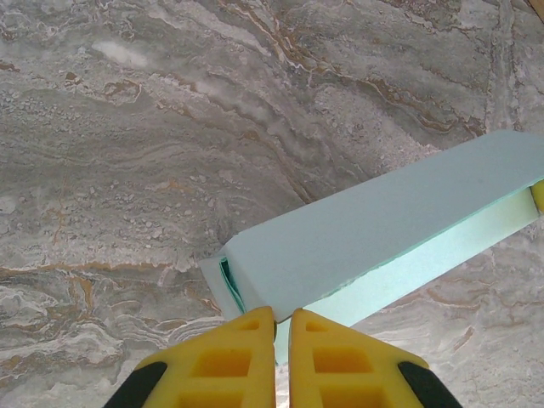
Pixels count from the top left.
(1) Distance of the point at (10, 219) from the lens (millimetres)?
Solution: 184
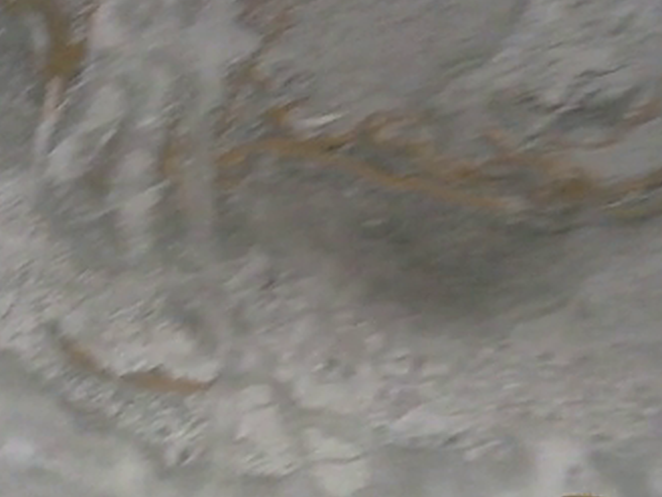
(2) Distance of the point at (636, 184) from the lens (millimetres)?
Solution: 168
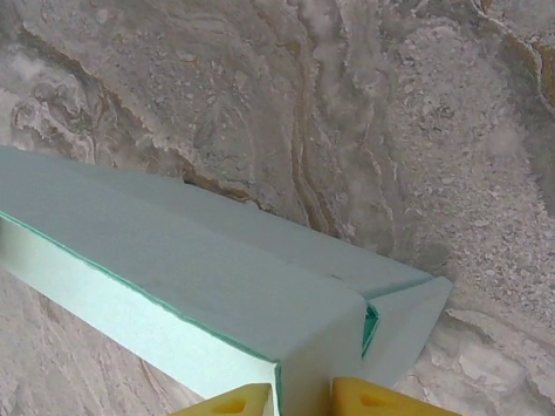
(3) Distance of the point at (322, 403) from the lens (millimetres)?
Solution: 97
